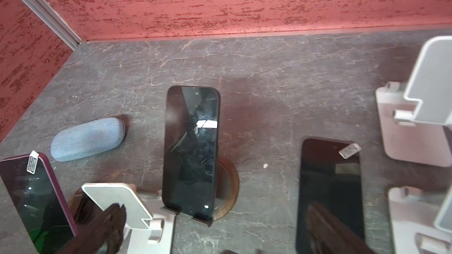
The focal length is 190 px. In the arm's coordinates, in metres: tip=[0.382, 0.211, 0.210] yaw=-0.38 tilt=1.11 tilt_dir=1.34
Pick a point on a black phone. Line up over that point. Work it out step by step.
Black phone: at (191, 147)
Spot straight below the gripper: (253, 237)
Offset right in the image: about -0.051 m
Offset up in the image: about 0.082 m
Image right, in the arm's axes = (cos(yaw), sin(yaw)) = (cos(-0.38), sin(-0.38)) = (0.929, -0.371)
Image up, in the arm's axes = (-sin(yaw), cos(yaw)) = (0.371, 0.929)
Move = offset right * image right + offset up * image up = -0.051 * (0.929, -0.371) + 0.082 * (0.371, 0.929) = (-0.017, 0.095) m
Target = tip + move = (0.382, 0.211) + (-0.017, 0.095) = (0.365, 0.306) m
Distance to move = sqrt((-0.017)^2 + 0.095^2) = 0.097 m
Lined up before the move (within 0.02 m)? 0.097 >= 0.02, so no
